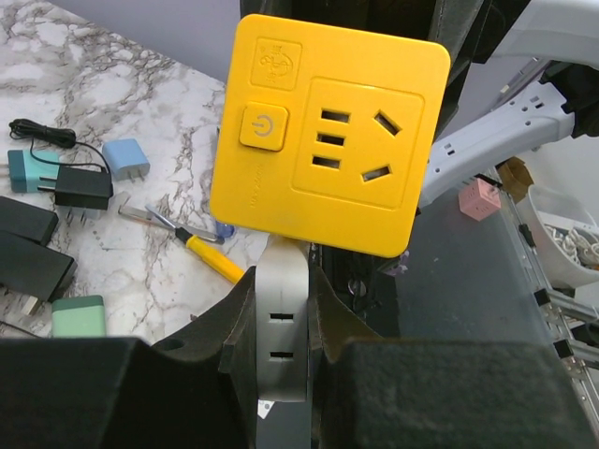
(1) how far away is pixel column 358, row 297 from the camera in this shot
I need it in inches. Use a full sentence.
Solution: The range from the camera to pixel column 358, row 297 is 20.7 inches.
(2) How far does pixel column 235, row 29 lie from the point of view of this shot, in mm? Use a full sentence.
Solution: The depth of pixel column 235, row 29 is 628 millimeters.
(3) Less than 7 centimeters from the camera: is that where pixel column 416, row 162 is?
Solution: no
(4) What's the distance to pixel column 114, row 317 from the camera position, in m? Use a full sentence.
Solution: From the lens, pixel column 114, row 317 is about 0.366 meters away.
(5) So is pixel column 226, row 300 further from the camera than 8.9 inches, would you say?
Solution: no
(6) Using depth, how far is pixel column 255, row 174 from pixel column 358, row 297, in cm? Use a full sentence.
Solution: The real-world distance between pixel column 255, row 174 and pixel column 358, row 297 is approximately 44.8 centimeters.
